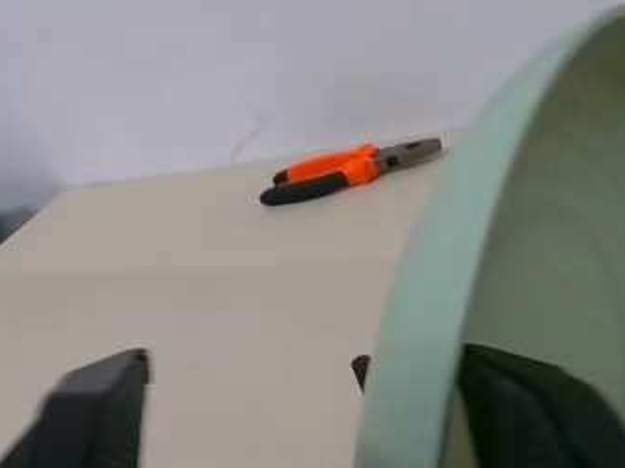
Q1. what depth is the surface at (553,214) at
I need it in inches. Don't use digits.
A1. Seven inches.

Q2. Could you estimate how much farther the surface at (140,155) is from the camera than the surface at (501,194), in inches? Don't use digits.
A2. Twenty-seven inches.

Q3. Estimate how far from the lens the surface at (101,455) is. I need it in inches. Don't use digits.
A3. Three inches.

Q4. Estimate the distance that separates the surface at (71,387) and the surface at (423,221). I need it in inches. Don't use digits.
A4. Two inches.

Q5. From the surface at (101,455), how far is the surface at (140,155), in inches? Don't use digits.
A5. Twenty-nine inches.

